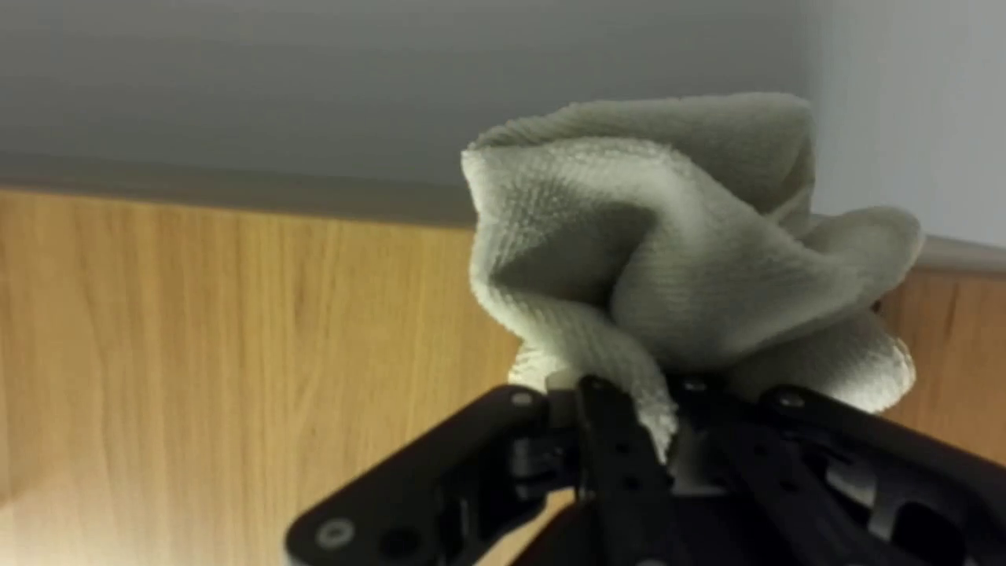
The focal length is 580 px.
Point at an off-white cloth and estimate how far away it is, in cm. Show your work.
Pixel: (658, 266)
Edges: (471, 285), (917, 253)
Size in pixels = √((917 − 471)² + (285 − 253)²) = 447 px
Actual size ≈ 10.8 cm
Distance = focal length × actual size / size in pixels = 580 × 10.8 / 447 = 14.0 cm
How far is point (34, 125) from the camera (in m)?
0.589
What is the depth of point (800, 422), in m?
0.113
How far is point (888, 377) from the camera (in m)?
0.139
